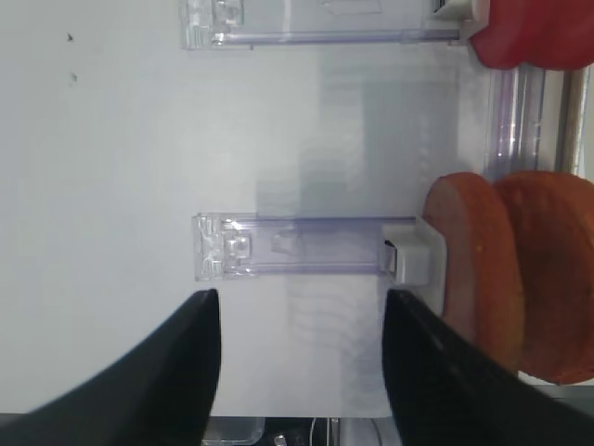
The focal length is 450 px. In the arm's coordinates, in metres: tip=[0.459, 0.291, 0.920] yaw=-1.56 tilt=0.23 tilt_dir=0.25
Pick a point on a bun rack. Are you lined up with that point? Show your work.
Bun rack: pixel (297, 245)
Where the gripper would land: (310, 213)
Gap right in the picture ≈ -0.007 m
Gap up in the picture ≈ -0.018 m
Picture right, in the arm's axes = (cos(yaw), sin(yaw)) = (cos(-1.56), sin(-1.56)) = (0.011, -1.000)
Picture up, in the arm's axes = (-sin(yaw), cos(yaw)) = (1.000, 0.011)
Move = gap right · picture right + gap up · picture up = -0.007 · (0.011, -1.000) + (-0.018) · (1.000, 0.011) = (-0.018, 0.007) m
Target = tip + move = (0.459, 0.291) + (-0.018, 0.007) = (0.441, 0.298) m
Length of the move = √((-0.018)² + 0.007²) = 0.019 m
Lined up (within 0.02 m)? 0.019 < 0.02, so yes
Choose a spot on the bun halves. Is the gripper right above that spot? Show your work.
Bun halves: pixel (505, 278)
Where the gripper would land: (310, 213)
Gap right in the picture ≈ 0.072 m
Gap up in the picture ≈ -0.006 m
Picture right, in the arm's axes = (cos(yaw), sin(yaw)) = (cos(-1.56), sin(-1.56)) = (0.011, -1.000)
Picture up, in the arm's axes = (-sin(yaw), cos(yaw)) = (1.000, 0.011)
Move = gap right · picture right + gap up · picture up = 0.072 · (0.011, -1.000) + (-0.006) · (1.000, 0.011) = (-0.005, -0.072) m
Target = tip + move = (0.459, 0.291) + (-0.005, -0.072) = (0.454, 0.219) m
Length of the move = √((-0.005)² + (-0.072)²) = 0.072 m
Lined up (within 0.02 m)? 0.072 ≥ 0.02, so no
